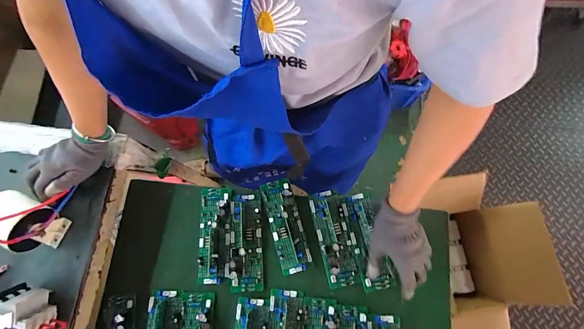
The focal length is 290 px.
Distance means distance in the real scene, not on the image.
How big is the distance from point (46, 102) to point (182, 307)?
4.352 ft

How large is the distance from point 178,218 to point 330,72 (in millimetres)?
464

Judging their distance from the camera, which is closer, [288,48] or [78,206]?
[288,48]

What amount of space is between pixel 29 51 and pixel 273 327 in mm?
1658

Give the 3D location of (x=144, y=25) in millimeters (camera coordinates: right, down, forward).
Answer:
(-127, -119, 253)

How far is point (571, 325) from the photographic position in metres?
1.144

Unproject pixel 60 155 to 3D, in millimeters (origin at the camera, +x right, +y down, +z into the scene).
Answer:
(-379, -15, 480)

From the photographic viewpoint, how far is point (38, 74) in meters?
1.358

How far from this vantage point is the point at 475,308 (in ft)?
3.065

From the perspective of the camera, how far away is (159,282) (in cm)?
55.5

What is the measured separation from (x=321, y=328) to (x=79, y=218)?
47.3cm

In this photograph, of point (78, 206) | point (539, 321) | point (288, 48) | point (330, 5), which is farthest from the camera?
point (539, 321)

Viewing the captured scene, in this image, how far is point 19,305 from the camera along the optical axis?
17.10 inches

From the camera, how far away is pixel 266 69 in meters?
0.219

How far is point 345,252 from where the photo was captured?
563 millimetres

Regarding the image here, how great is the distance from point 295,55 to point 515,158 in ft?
4.876

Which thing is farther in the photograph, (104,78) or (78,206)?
(78,206)

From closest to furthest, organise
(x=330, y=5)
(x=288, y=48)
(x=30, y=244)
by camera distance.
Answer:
(x=330, y=5) < (x=288, y=48) < (x=30, y=244)

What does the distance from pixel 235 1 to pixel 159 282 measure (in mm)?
538

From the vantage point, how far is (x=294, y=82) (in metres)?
0.248

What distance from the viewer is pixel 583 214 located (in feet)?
4.101

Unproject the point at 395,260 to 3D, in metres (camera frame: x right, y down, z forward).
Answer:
(0.161, 0.149, 0.456)
